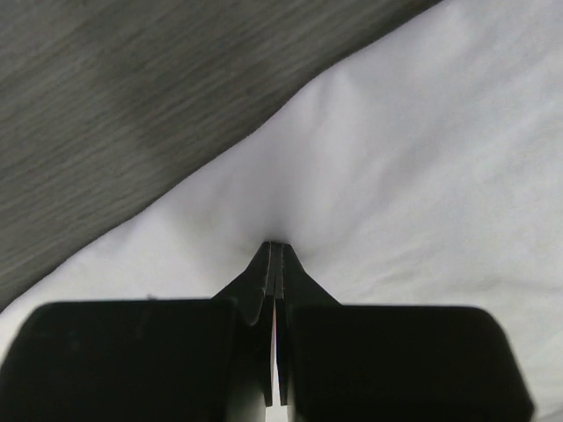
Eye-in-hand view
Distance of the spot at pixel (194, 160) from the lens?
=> 140mm.
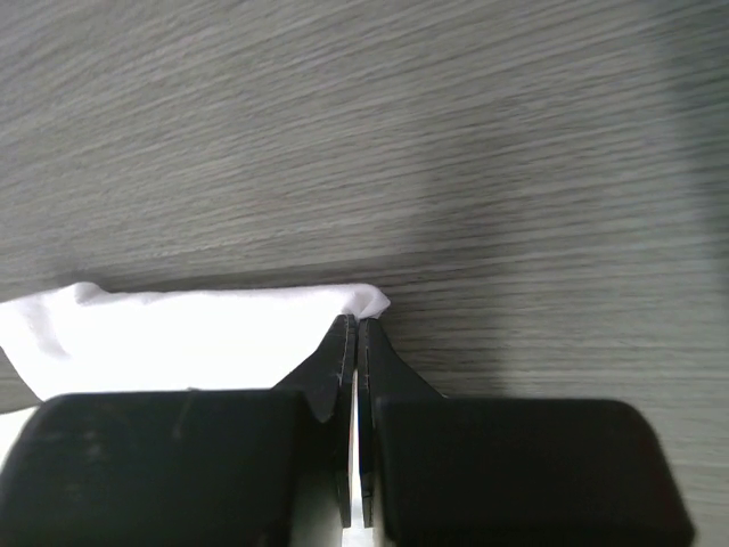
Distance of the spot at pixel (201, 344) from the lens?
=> 193mm.
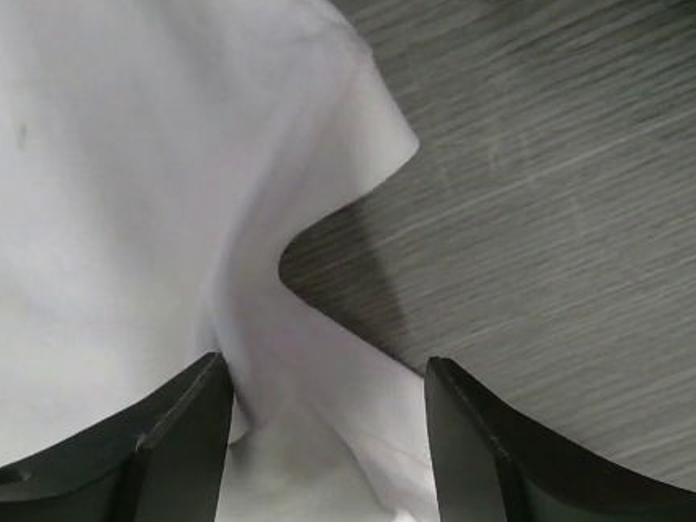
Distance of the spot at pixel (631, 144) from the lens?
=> 161mm.
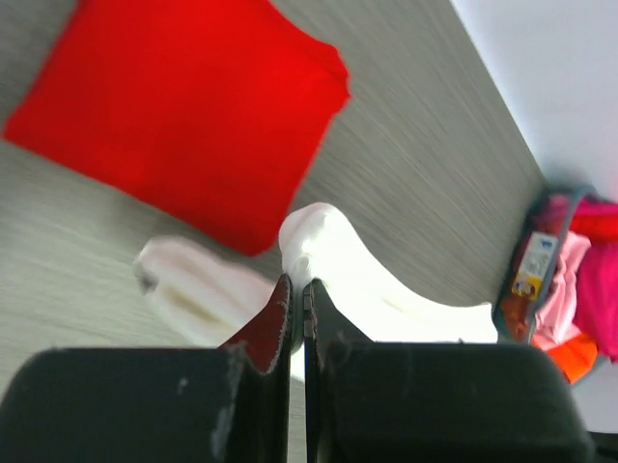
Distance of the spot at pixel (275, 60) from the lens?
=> 347mm.
